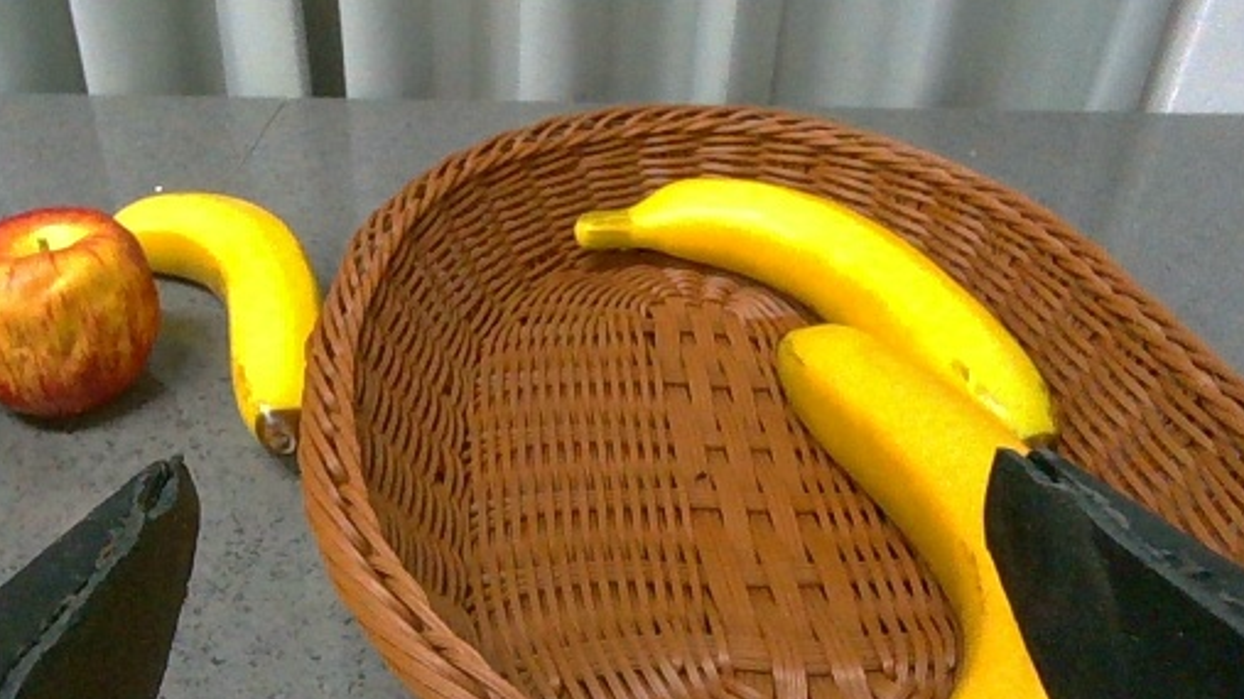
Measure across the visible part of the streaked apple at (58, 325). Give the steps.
True size ≈ 7.7 cm
Opposite edges: (24, 211), (84, 411)
Size in the image = √((84 − 24)² + (411 − 211)²) = 209 px
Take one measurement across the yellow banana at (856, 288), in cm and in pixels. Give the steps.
True size ≈ 15.8 cm
Opposite edges: (647, 197), (1034, 365)
Size in the image = √((1034 − 647)² + (365 − 197)²) = 422 px
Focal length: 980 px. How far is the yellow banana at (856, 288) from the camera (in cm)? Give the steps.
Distance = focal length × true size / size in the image = 980 × 15.8 / 422 = 36.7 cm
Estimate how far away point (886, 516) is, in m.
0.294
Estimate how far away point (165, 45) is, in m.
0.659
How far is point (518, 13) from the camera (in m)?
0.630
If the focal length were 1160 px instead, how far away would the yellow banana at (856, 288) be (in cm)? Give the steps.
Distance = focal length × true size / size in the image = 1160 × 15.8 / 422 = 43.4 cm
